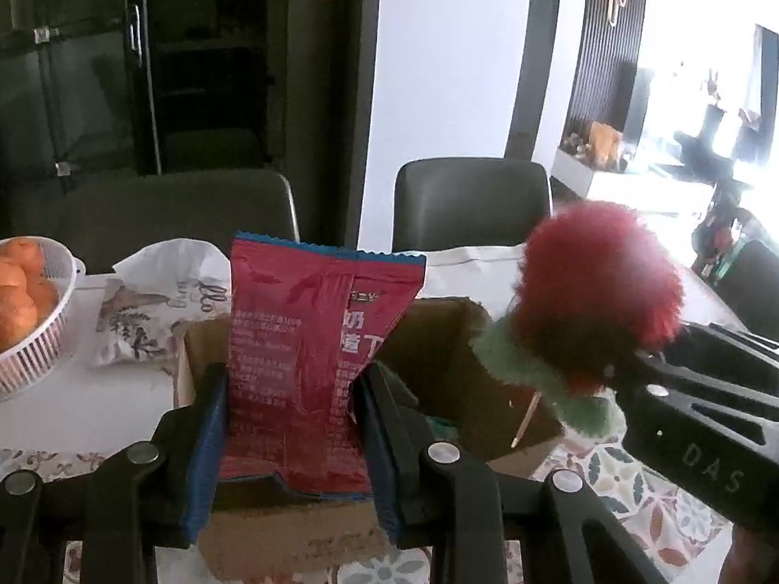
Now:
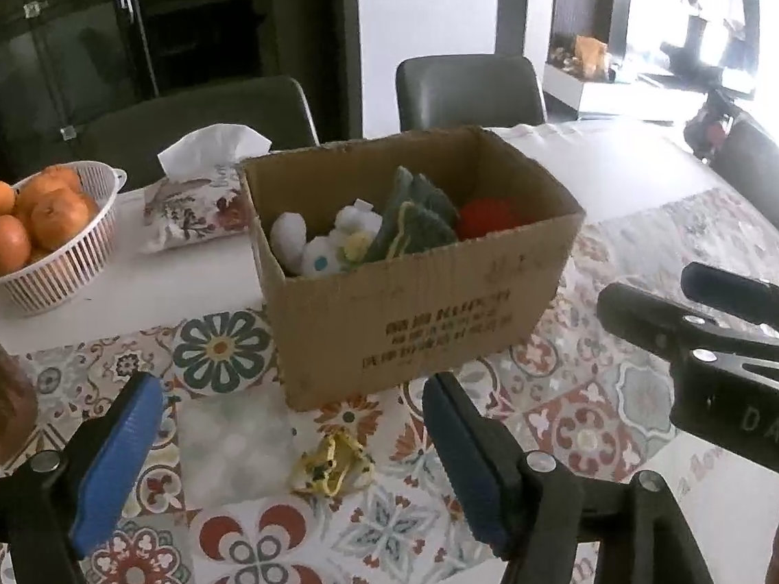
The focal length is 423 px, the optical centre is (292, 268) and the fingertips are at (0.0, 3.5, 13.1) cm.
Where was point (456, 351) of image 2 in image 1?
[390, 549]
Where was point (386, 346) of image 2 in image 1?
[310, 551]
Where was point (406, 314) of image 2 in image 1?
[331, 534]
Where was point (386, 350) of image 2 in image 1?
[310, 553]
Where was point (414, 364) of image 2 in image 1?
[344, 557]
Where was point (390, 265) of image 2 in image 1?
[309, 510]
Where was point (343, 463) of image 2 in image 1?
out of view
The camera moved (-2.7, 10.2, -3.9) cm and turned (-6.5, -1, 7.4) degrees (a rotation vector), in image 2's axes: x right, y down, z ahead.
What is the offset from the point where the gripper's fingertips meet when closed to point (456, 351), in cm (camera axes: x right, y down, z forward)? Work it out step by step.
Same point in image 1: (390, 549)
Lens distortion: too large to triangulate
Depth ~ 32.5 cm
Right of the camera ~ 13.5 cm
Down from the camera ~ 6.9 cm
From the fingertips = (right, down, depth) - fingertips = (13.5, 6.9, 32.5) - (0.0, 3.5, 13.1) = (13.5, 3.4, 19.4) cm
Is that point where the fingertips would close? no
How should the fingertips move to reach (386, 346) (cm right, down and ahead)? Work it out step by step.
Same point in image 1: (310, 551)
Lens distortion: too large to triangulate
Depth ~ 28.9 cm
Right of the camera ~ 6.6 cm
Down from the camera ~ 5.5 cm
From the fingertips = (right, down, depth) - fingertips = (6.6, 5.5, 28.9) - (0.0, 3.5, 13.1) = (6.6, 2.0, 15.8) cm
Is that point where the fingertips would close? no
